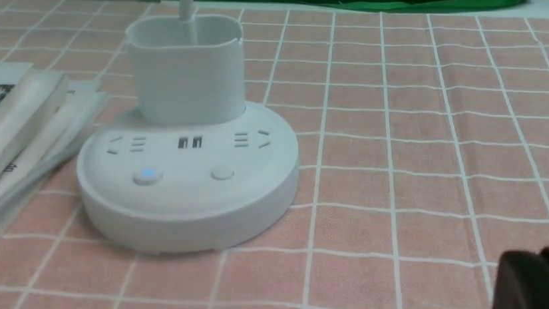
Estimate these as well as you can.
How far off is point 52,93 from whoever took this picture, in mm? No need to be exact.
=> The camera is 442 millimeters from point 52,93.
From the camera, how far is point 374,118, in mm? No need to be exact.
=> 457 millimeters, roughly.
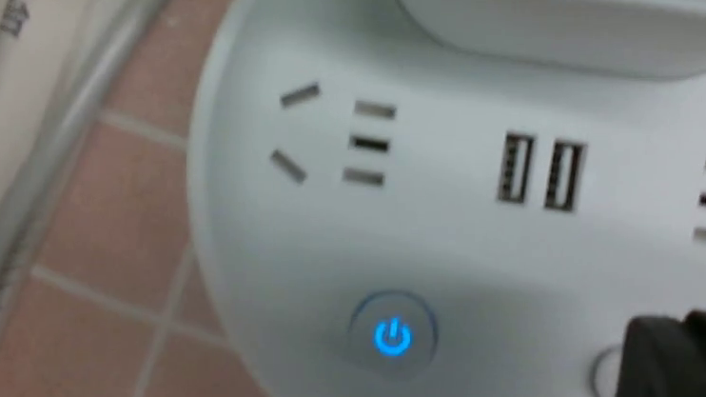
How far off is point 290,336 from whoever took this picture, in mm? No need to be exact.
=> The camera is 163 millimeters from point 290,336.
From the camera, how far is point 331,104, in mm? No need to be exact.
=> 159 millimeters, roughly.
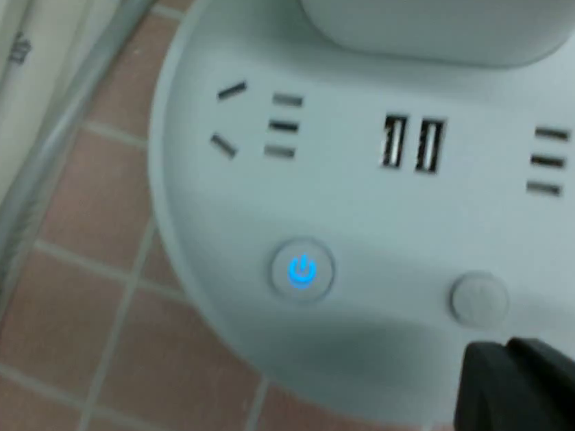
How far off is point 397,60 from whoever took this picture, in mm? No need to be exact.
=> The camera is 153 millimeters from point 397,60.
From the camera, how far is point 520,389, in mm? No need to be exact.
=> 88 millimeters, roughly.
